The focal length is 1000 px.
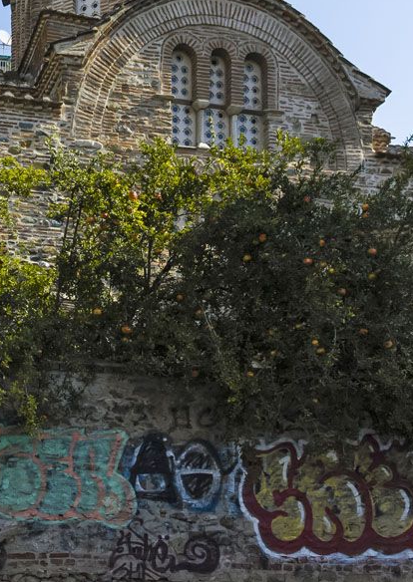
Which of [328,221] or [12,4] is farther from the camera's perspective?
[12,4]

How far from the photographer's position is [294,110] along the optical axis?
16.1m

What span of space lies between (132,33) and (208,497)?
8.72 metres

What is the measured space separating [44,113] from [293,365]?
7.03m

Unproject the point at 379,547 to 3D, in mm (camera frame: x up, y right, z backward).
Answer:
(-2401, 1620, -9521)

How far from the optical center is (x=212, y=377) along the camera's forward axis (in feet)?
31.3

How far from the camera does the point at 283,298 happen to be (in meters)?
9.58

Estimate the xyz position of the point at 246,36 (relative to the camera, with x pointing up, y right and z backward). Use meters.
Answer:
(4.17, 0.66, -16.20)

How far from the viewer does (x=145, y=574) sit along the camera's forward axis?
8937 mm

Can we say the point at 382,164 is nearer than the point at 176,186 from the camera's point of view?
No

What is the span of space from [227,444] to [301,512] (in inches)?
36.3

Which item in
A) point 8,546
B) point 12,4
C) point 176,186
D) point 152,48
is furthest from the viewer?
point 12,4

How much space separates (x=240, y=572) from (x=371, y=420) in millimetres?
1976

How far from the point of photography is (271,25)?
1636 centimetres

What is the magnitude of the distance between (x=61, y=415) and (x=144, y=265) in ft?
5.64

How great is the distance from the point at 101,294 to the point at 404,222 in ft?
10.3

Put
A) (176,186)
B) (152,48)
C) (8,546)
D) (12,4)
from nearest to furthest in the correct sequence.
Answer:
1. (8,546)
2. (176,186)
3. (152,48)
4. (12,4)

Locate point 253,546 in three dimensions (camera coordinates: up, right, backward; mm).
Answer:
(-2318, 429, -9217)

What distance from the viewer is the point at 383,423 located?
32.3 ft

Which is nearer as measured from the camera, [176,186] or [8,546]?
[8,546]

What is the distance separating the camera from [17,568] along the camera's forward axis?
8680mm

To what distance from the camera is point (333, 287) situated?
944 centimetres

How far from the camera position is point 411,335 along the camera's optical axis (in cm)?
966
